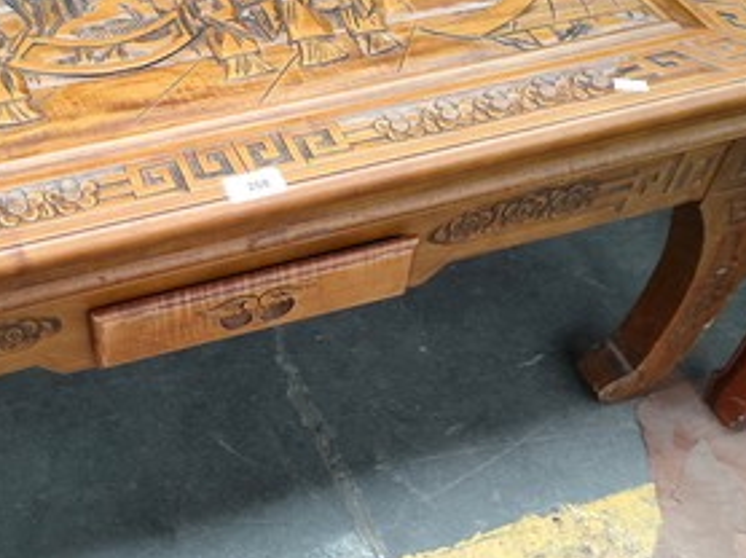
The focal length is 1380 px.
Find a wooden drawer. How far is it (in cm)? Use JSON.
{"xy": [250, 301], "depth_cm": 110.0}
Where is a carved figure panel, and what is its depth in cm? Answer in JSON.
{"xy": [114, 36], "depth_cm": 118.2}
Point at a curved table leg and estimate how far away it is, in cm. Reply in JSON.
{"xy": [696, 269], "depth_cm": 127.6}
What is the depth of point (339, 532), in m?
1.341
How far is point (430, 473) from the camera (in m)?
1.380
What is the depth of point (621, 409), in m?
1.427
